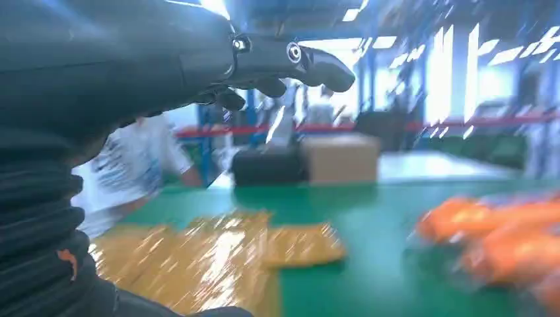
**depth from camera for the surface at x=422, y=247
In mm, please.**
About 444mm

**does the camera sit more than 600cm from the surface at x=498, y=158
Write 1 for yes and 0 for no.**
0

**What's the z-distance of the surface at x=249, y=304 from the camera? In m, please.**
About 0.318m

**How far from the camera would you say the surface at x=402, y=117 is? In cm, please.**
About 196.7cm

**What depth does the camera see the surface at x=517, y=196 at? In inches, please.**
About 26.8in

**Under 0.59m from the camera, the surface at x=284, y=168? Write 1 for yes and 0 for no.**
0

